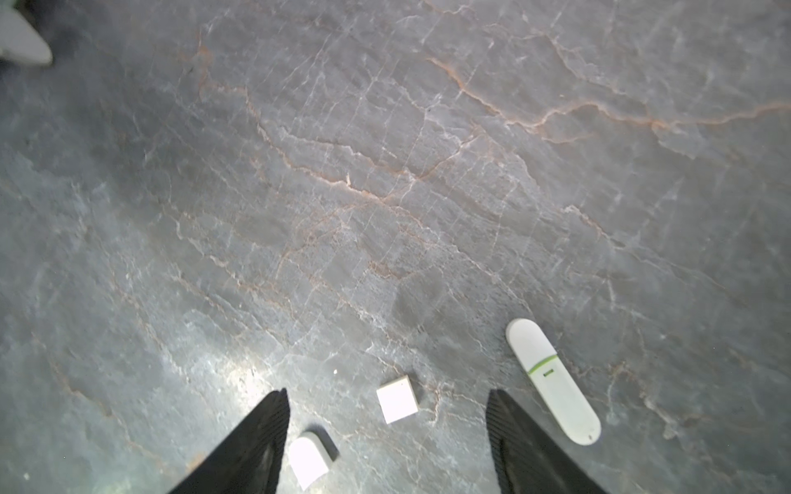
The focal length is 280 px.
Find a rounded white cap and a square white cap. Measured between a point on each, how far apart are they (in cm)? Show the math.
Rounded white cap: at (307, 461), depth: about 14.5 cm
Square white cap: at (397, 399), depth: about 14.4 cm
Difference across the image: about 5.6 cm
Depth difference = 14.5 - 14.4 = 0.1 cm
Total distance = sqrt(difference across the image^2 + depth difference^2) = sqrt(5.6^2 + 0.1^2) = 5.6 cm
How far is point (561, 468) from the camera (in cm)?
6.2
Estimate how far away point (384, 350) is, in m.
0.16
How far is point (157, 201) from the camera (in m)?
0.19
